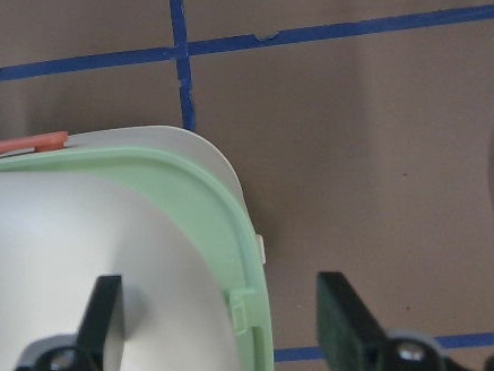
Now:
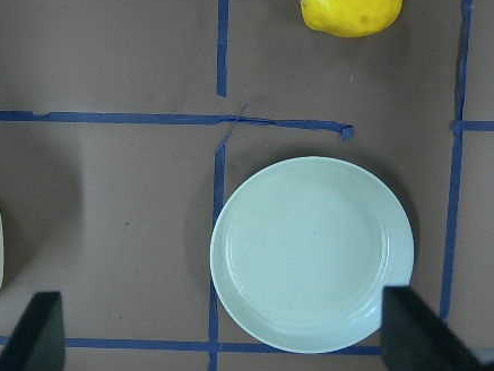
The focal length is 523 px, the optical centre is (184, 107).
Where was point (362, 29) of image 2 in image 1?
out of view
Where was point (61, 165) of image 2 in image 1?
[303, 103]
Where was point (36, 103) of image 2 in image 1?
[259, 23]
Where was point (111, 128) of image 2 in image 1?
[369, 41]
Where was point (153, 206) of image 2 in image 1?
[440, 144]
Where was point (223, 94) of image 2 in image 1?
out of view
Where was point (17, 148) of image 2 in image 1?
[238, 88]
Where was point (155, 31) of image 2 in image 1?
out of view
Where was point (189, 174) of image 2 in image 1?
[489, 92]
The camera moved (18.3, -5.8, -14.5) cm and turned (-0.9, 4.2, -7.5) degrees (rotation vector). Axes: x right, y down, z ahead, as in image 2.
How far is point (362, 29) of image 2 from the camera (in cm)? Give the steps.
Same point in image 1: out of view, so can't triangulate
Estimated depth ≈ 46.8 cm
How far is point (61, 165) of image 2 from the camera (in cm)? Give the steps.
Same point in image 1: (303, 103)
Lens distortion: small
With the camera's turn undone = (303, 103) rotated by (0.9, -4.2, 7.5) degrees = (263, 108)
Shift in x = 263 − 61 = 202 px
Pixels from centre = 263 − 184 = 79 px
Depth = (focal length × move right − pixels from centre × move ahead) ÷ shift = (523 × 18.3 − 79 × (-14.5)) ÷ 202 = (9570.9 − (-1145.5)) ÷ 202 = 10716.4 ÷ 202 = 53.1 cm
